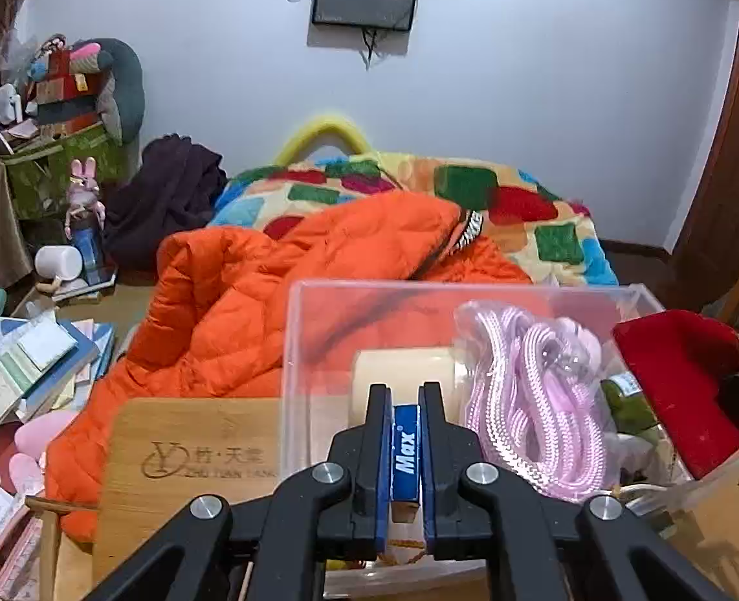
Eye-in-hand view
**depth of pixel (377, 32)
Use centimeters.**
136 cm.

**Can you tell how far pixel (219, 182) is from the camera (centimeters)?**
103 cm.

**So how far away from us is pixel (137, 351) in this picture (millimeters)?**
397 mm.

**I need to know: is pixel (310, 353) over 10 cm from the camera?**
Yes.

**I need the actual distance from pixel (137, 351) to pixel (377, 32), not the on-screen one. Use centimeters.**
153 cm.

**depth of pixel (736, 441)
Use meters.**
0.10 m.

